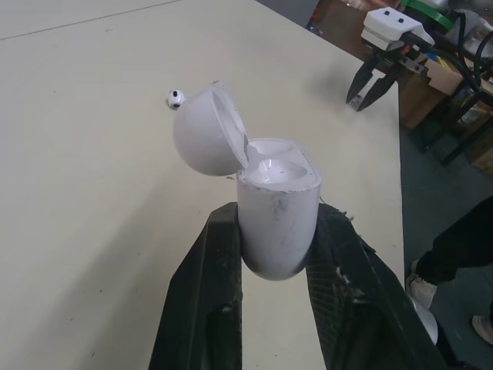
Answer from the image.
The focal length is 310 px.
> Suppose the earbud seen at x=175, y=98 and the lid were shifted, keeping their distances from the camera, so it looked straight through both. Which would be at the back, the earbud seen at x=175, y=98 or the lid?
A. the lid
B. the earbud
B. the earbud
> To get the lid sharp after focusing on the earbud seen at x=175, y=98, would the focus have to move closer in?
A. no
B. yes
B. yes
